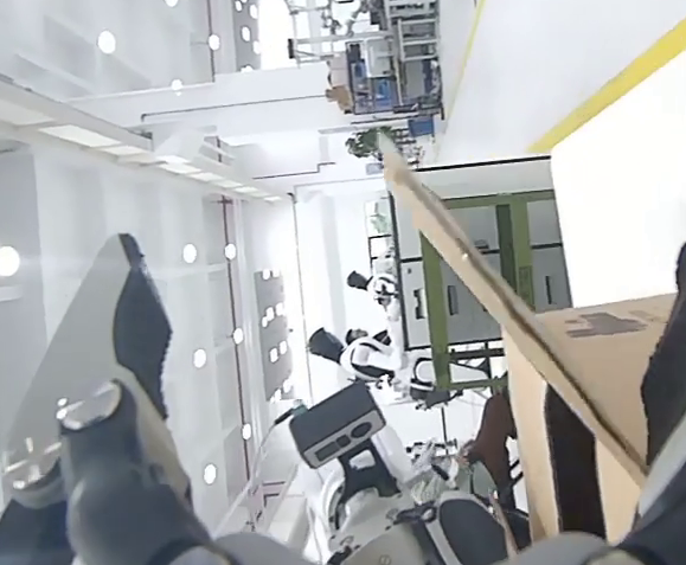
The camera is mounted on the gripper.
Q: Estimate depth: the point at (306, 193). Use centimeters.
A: About 727.6 cm.
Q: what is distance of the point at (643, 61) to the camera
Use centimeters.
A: About 176.4 cm.
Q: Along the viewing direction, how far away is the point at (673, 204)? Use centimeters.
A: About 42.0 cm.
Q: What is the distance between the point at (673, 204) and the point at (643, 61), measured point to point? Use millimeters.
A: About 1705 mm.
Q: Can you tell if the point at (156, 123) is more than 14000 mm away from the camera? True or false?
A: False.
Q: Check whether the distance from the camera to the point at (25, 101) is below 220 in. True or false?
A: True.
